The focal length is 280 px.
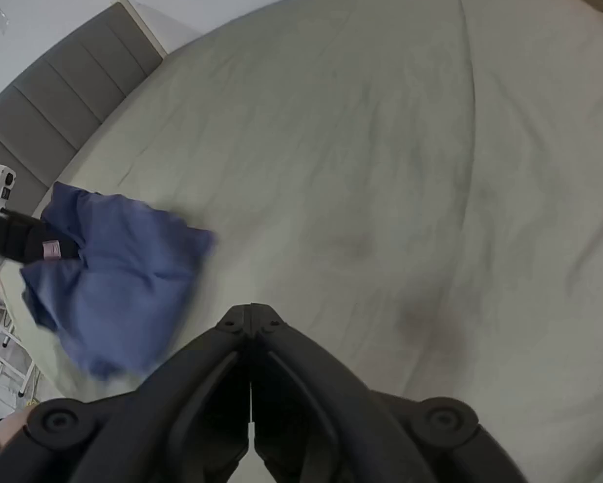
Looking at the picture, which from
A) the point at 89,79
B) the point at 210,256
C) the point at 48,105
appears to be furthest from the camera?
the point at 89,79

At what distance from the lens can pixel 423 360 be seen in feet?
0.50

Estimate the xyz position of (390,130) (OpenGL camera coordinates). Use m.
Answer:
(0.088, 0.101, -0.244)

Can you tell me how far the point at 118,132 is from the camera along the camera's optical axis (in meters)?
0.57

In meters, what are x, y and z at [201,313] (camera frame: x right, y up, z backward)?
(-0.081, -0.063, -0.219)

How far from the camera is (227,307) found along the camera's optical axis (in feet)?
0.70

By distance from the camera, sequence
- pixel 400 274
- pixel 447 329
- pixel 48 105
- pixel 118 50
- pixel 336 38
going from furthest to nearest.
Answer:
pixel 118 50 → pixel 48 105 → pixel 336 38 → pixel 400 274 → pixel 447 329

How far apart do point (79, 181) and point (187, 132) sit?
374mm

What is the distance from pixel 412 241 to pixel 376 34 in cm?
35.6

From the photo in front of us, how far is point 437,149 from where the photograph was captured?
215mm

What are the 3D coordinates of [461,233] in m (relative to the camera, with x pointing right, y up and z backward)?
(0.113, 0.002, -0.178)

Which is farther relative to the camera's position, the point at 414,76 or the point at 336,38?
the point at 336,38

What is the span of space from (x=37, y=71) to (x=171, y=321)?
3.206 feet

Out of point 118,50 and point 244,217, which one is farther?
point 118,50

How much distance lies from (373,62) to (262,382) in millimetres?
375

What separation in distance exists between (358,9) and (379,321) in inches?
22.84

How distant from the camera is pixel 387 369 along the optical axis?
0.513ft

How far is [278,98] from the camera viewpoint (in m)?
0.34

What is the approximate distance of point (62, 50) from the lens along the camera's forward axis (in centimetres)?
53.5

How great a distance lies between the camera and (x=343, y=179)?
237mm

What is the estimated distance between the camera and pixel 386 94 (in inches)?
10.68

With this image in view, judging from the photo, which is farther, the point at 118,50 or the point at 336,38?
the point at 118,50

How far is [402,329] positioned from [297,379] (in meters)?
0.11
